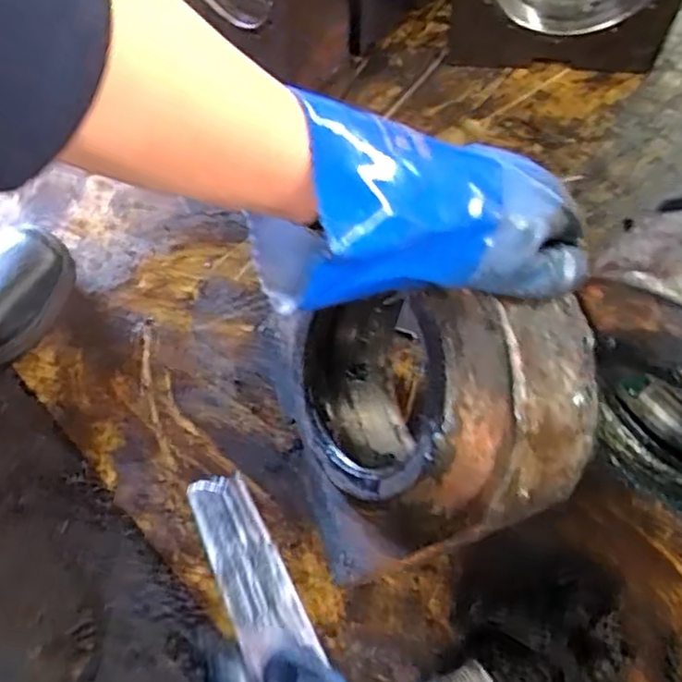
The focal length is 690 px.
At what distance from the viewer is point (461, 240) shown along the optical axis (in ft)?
1.188

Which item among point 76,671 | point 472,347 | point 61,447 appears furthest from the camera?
point 61,447

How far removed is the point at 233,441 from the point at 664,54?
634mm

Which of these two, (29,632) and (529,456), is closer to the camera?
(529,456)

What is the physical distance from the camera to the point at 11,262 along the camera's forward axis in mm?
621

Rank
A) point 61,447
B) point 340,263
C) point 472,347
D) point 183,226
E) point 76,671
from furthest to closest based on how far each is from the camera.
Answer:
point 183,226 > point 61,447 > point 76,671 > point 472,347 > point 340,263

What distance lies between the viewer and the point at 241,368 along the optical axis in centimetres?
64.0

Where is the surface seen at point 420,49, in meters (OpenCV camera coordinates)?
(0.092, -0.339, 0.804)

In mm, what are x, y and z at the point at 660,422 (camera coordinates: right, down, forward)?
(256, 66, 555)

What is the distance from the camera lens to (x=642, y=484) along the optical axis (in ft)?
1.698

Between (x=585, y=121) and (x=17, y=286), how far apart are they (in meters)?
0.596

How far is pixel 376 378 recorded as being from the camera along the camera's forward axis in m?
0.578

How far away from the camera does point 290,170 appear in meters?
0.313

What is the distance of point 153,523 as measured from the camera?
58.5cm

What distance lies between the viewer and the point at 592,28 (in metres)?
0.725

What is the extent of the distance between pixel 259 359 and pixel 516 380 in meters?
0.311

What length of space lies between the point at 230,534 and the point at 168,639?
0.193m

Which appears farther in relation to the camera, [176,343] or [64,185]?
[64,185]

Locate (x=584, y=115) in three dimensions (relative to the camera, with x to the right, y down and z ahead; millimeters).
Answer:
(264, -245, 748)

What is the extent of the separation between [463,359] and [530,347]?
0.142 ft

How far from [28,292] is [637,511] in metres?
0.562

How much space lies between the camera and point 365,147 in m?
0.336

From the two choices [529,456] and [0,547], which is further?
[0,547]
